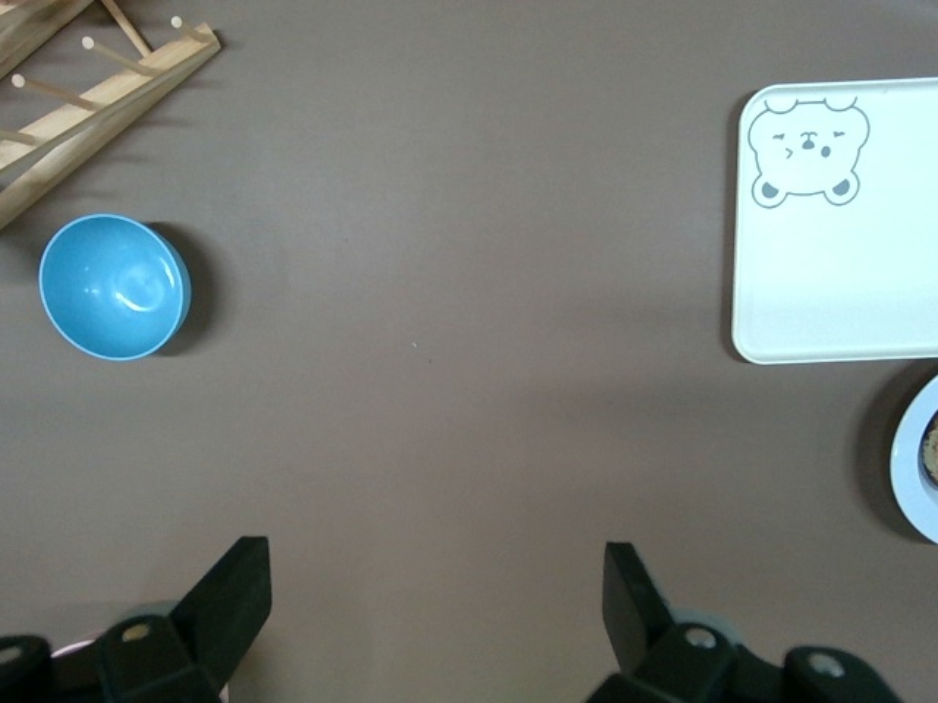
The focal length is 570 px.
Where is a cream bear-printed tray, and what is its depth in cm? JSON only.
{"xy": [836, 274], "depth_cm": 56.3}
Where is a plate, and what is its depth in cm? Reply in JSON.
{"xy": [916, 497], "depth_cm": 57.3}
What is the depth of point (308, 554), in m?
0.620
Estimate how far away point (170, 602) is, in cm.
63.0
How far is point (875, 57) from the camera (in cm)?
53.0
